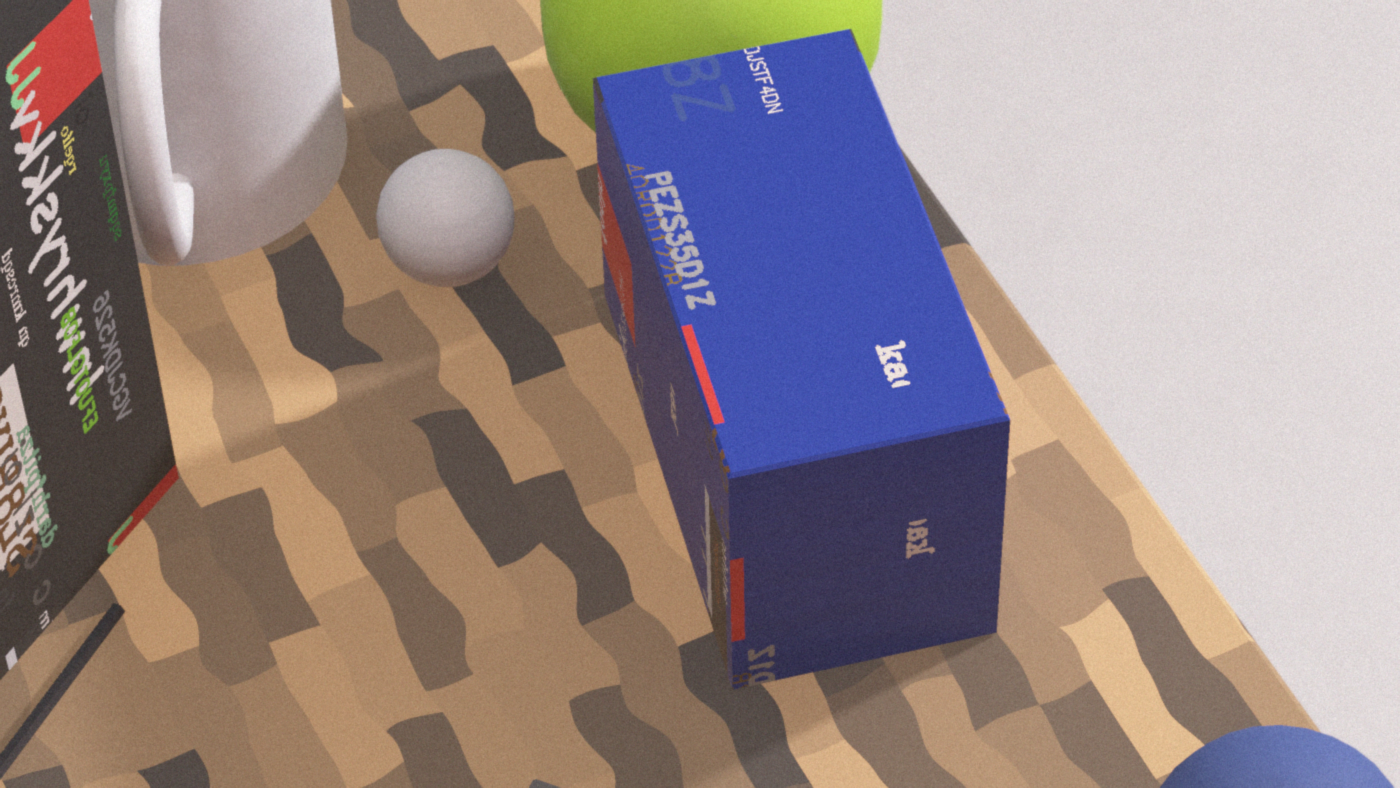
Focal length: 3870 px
| distance from the box at (800, 358) to the mug at (221, 120) | 0.169 m. |
| the mug at (221, 120) depth from viewpoint | 0.898 m. |
| distance the ball at (445, 218) to the spot at (1362, 437) | 1.203 m. |
| point-to-point distance the spot at (930, 605)–the spot at (1169, 141) | 1.367 m. |
| distance from camera to the ball at (445, 218) | 0.900 m. |
| estimated depth of the spot at (1169, 141) | 2.176 m. |
| farther from lens, the box at (800, 358) or the spot at (1323, 727) | The spot at (1323, 727). |
